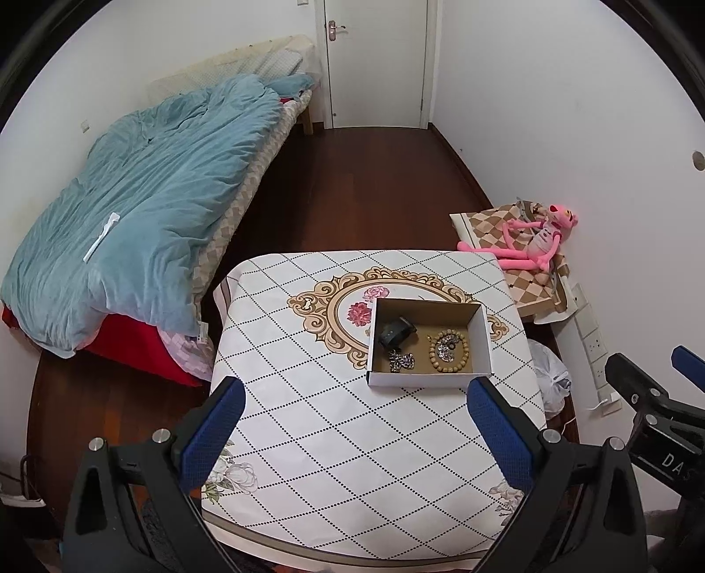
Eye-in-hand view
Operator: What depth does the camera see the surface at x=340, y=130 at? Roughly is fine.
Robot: In this image, the depth of the surface at x=340, y=130 is roughly 202 centimeters.
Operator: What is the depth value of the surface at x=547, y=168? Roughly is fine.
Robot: The surface at x=547, y=168 lies at roughly 74 centimeters from the camera.
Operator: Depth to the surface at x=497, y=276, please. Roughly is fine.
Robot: The surface at x=497, y=276 appears at a camera distance of 52 centimeters.
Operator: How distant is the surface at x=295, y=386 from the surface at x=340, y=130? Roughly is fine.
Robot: The direct distance between the surface at x=340, y=130 and the surface at x=295, y=386 works out to 228 centimeters.
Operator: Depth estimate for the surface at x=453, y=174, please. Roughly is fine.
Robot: The surface at x=453, y=174 sits 157 centimeters from the camera.
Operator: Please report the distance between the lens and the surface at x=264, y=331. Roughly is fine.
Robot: The image puts the surface at x=264, y=331 at a depth of 46 centimeters.
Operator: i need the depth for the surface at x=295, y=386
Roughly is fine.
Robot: In camera coordinates, the surface at x=295, y=386 has a depth of 40 centimeters.
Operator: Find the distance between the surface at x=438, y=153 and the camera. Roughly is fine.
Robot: From the lens, the surface at x=438, y=153 is about 176 centimeters away.
